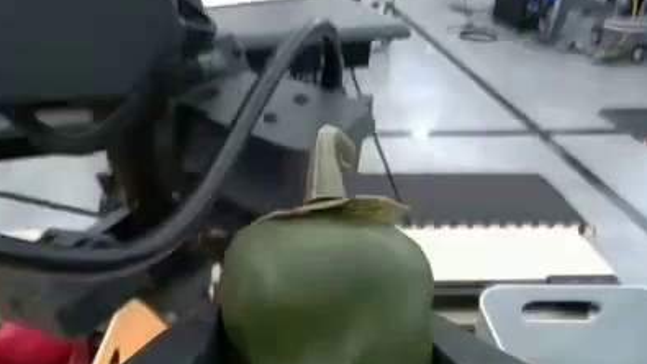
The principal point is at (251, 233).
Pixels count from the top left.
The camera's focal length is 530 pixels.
Query: I'm trying to figure out where the green pepper is compared to the tips of the gripper fingers. Can you give me x, y, z in metres? The axes follow the camera: x forward, y left, z up.
Result: (-0.024, 0.000, 0.010)
